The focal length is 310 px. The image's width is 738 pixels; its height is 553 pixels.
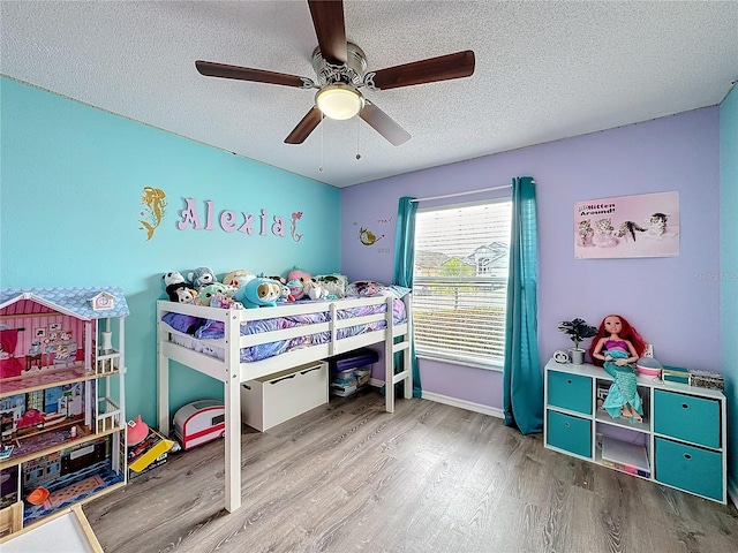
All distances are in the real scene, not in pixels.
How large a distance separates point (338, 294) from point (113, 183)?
1899 millimetres

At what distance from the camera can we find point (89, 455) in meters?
2.01

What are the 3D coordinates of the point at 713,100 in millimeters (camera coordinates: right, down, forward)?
(2154, -1101, 1950)

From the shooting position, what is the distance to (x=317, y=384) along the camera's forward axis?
9.90 feet

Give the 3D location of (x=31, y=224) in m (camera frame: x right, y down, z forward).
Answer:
(-1.96, -0.31, 1.81)

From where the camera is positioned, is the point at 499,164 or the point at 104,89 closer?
the point at 104,89

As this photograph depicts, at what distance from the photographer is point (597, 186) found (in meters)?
2.38

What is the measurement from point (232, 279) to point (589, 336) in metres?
2.86

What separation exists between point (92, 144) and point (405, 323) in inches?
110

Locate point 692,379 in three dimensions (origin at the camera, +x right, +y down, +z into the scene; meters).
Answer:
(1.96, 0.63, 1.89)

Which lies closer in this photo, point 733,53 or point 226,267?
point 733,53

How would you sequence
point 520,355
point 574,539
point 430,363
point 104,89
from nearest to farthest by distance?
point 574,539 → point 104,89 → point 520,355 → point 430,363

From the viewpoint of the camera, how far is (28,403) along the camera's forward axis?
1.82 meters

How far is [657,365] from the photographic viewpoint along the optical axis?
2043 mm

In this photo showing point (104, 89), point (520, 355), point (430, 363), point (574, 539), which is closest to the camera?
point (574, 539)

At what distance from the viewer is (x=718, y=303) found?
6.57ft

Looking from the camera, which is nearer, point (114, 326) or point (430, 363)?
point (114, 326)

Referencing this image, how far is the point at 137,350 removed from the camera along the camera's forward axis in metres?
2.25

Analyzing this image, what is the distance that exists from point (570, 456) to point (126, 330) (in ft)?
10.7

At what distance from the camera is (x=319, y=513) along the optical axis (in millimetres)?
1687

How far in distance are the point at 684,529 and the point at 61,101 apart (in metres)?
4.21

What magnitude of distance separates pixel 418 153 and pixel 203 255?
2.06 m

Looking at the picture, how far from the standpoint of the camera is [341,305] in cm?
249
